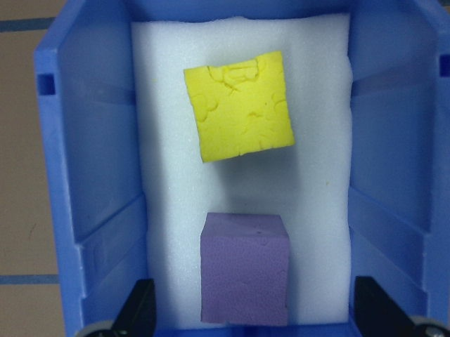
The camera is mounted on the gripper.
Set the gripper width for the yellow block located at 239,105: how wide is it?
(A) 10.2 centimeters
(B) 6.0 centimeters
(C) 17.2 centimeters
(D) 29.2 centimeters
(B)
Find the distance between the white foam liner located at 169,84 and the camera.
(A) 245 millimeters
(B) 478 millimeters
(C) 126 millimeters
(A)
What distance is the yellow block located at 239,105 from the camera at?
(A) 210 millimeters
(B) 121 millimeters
(A)
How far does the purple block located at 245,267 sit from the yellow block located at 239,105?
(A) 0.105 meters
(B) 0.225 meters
(A)
